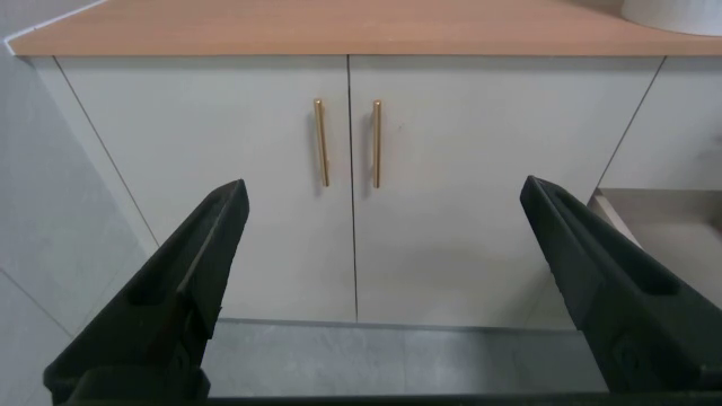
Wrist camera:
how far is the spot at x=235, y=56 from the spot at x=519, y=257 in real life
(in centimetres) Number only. 63.0
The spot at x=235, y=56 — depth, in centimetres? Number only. 48.2
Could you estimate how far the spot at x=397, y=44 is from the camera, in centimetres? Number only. 45.3
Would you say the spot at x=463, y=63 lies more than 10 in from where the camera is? yep
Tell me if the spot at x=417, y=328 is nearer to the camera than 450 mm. nope
